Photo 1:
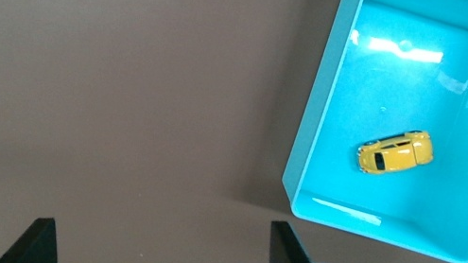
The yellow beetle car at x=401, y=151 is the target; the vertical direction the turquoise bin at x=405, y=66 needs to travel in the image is down.
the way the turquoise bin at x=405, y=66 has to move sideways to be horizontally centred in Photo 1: left.
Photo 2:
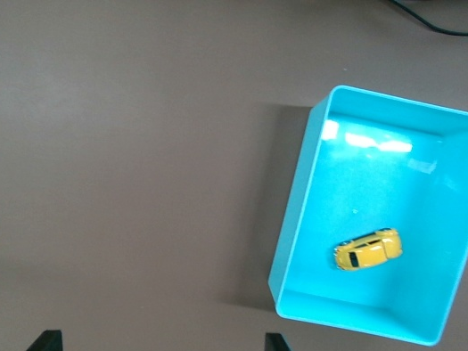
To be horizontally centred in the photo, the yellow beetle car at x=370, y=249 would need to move left.
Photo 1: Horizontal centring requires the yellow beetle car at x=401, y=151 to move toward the left.
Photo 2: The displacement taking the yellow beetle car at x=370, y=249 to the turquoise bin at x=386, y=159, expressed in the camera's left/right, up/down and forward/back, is 3.3cm right, 14.4cm up and 1.3cm forward.
